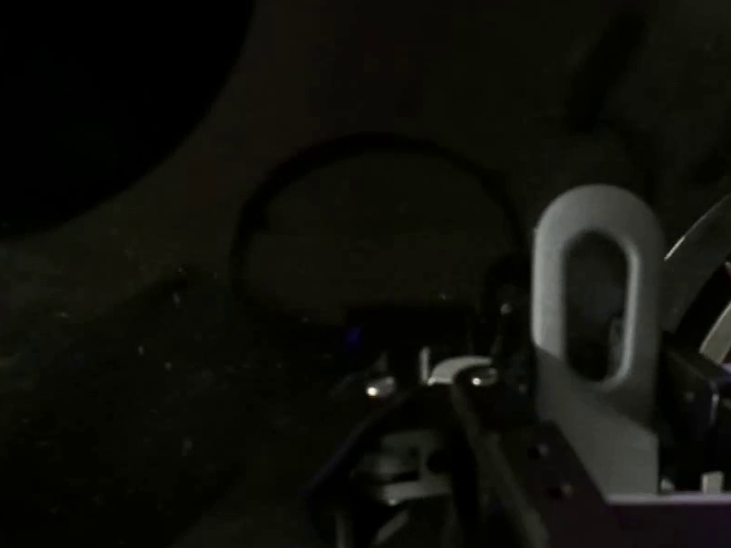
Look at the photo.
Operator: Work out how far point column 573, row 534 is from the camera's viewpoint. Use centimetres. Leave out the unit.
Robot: 7.6
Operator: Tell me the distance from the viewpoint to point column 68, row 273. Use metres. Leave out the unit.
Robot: 0.226
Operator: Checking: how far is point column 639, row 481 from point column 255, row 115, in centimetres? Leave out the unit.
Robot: 16.3
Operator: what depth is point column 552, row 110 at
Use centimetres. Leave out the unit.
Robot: 22.0
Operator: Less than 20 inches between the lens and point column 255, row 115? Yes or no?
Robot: Yes.
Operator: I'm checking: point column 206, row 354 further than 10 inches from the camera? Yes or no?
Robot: No.
